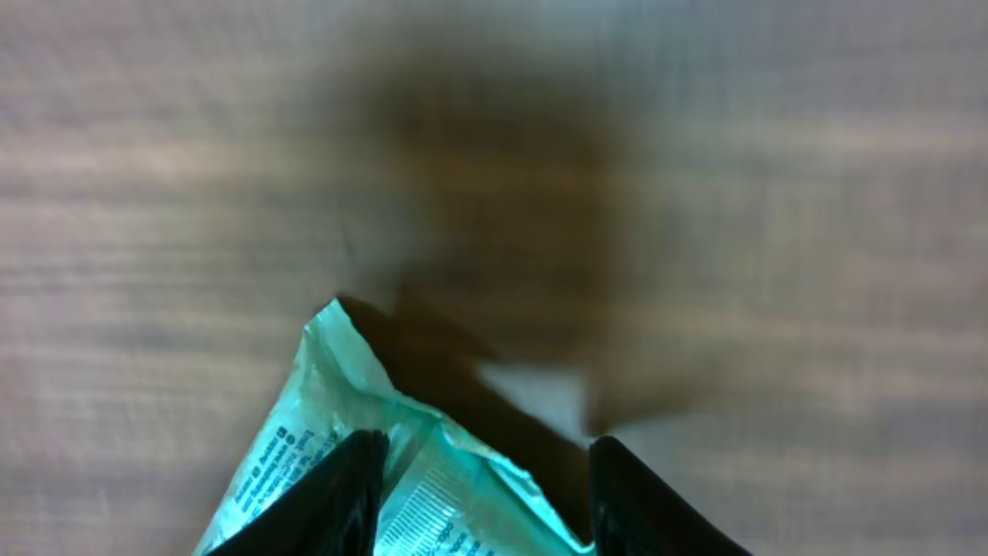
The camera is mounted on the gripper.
**Question:** What move do the gripper fingers need, in their own frame, to reach the packet (cm)? Leave out the unit. Positive means right and down and forward.
**Answer:** 0, 1, 0

